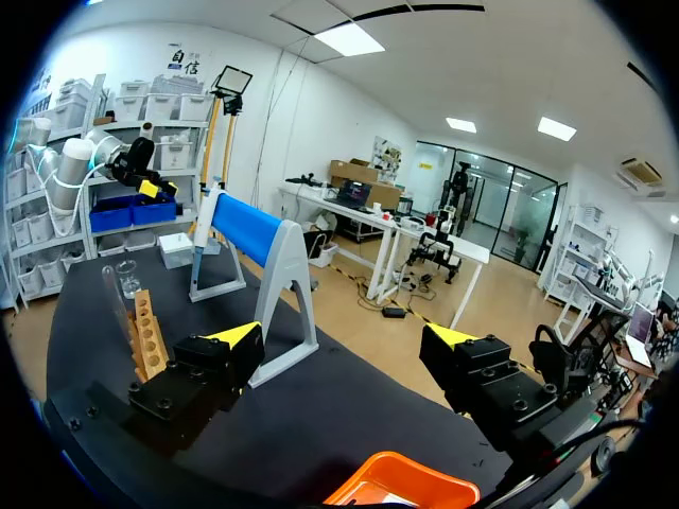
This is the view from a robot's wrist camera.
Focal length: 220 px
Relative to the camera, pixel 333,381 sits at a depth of 0.4 m.
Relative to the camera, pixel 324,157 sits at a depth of 3.3 m.
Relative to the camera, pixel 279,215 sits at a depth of 3.0 m.
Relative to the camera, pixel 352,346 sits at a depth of 1.4 m.
